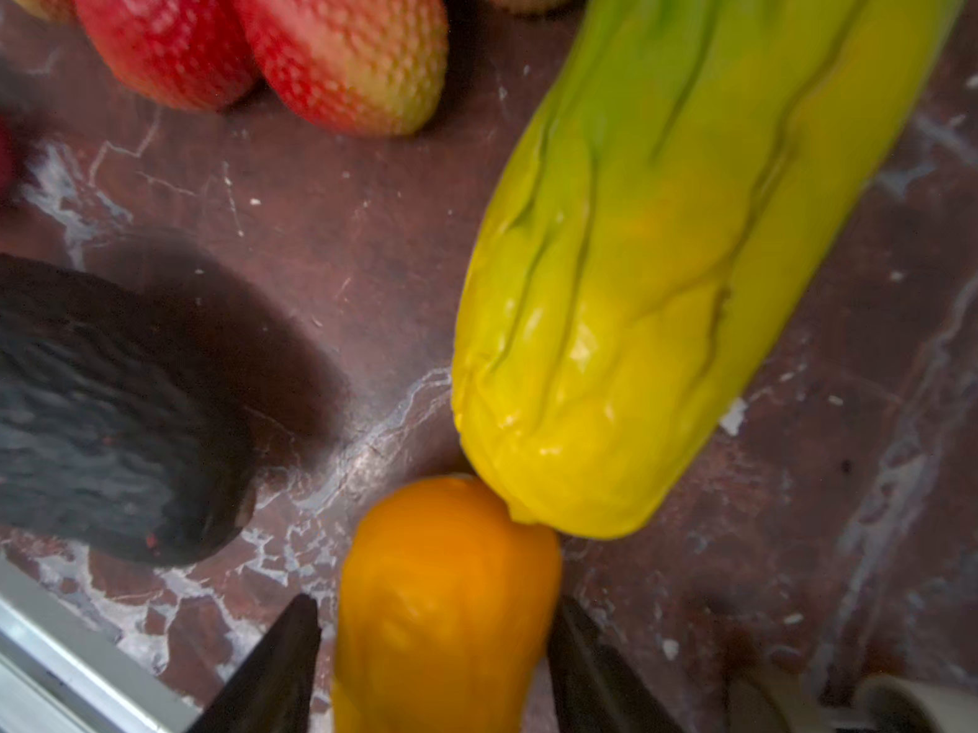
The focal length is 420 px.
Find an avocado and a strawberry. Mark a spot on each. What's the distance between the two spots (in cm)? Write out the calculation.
Avocado: pixel (44, 409), depth ~ 7.1 cm
Strawberry: pixel (350, 57), depth ~ 7.2 cm
Difference in the image plane ~ 7.7 cm
Depth difference = 7.2 - 7.1 = 0.1 cm
Straight-line distance = sqrt(difference in the image plane**2 + depth difference**2) = sqrt(7.7**2 + 0.1**2) = 7.7 cm
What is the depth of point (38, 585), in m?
0.132
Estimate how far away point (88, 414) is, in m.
0.073
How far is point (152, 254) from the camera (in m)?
0.115
